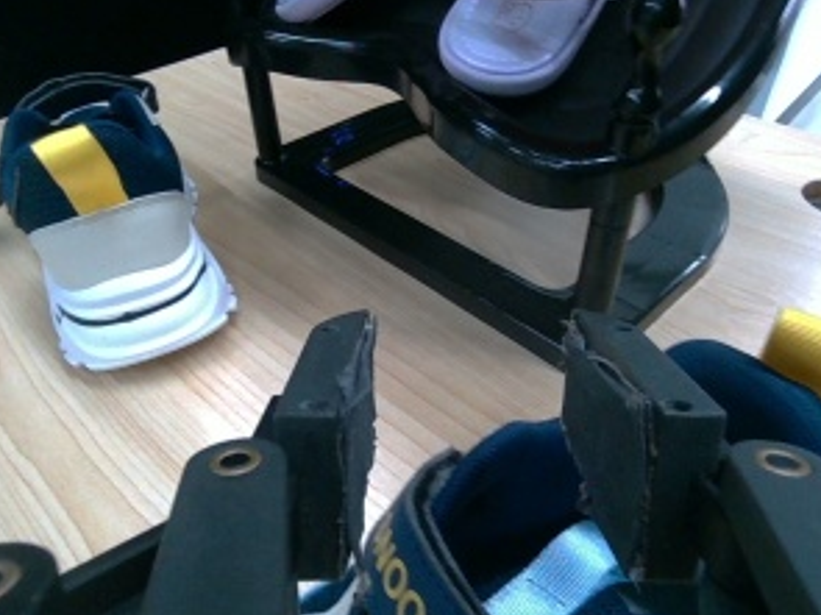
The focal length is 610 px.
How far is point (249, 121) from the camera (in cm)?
47.6
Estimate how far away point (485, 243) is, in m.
0.35
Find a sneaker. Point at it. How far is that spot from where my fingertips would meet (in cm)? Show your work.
Where the fingertips would meet: pixel (466, 360), depth ≈ 11.2 cm
Sneaker: pixel (98, 190), depth ≈ 23.5 cm
Forward = object depth − fingertip depth = 23.5 − 11.2 = 12.3 cm
Right of the fingertips ≈ -13.4 cm
Down from the fingertips ≈ -5.9 cm
Straight-line distance = √(forward² + right² + down²) = √(12.3² + (-13.4)² + (-5.9)²) = 19.1 cm
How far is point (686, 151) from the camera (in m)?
0.21
